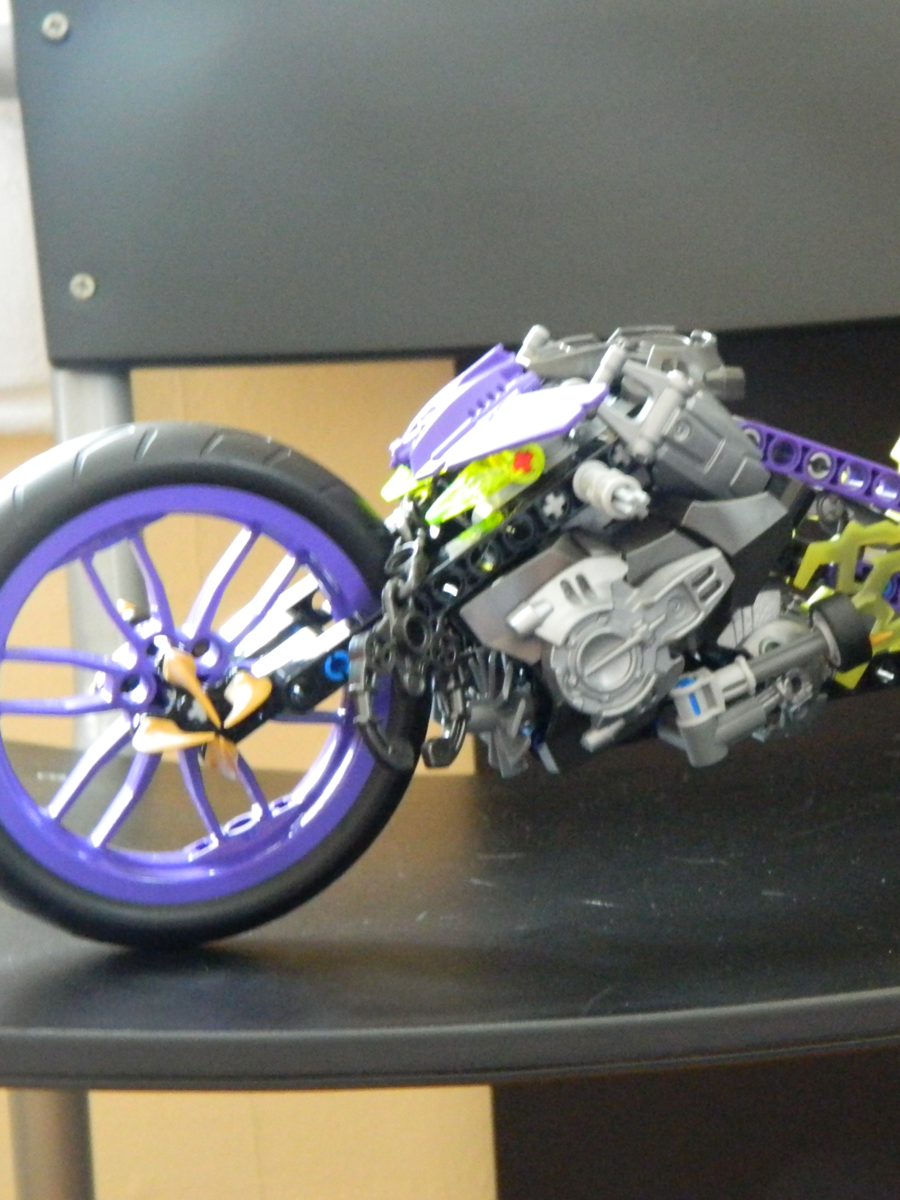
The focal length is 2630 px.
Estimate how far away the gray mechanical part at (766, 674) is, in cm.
48.5
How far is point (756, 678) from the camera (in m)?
0.476
